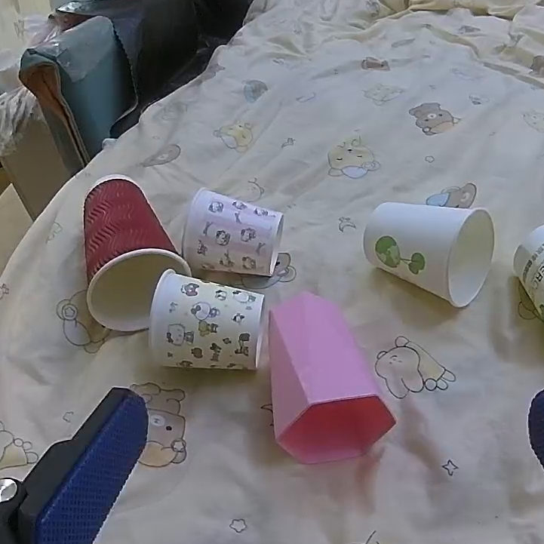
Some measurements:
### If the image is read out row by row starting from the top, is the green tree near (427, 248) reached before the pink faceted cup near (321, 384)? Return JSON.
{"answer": "yes"}

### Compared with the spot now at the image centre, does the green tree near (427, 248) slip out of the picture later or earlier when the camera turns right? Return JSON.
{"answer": "later"}

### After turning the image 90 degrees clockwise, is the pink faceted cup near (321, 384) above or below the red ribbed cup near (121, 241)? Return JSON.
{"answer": "below"}

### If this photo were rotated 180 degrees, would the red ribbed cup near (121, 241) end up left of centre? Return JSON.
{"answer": "no"}

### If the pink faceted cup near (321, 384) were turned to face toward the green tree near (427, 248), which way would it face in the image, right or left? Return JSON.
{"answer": "right"}

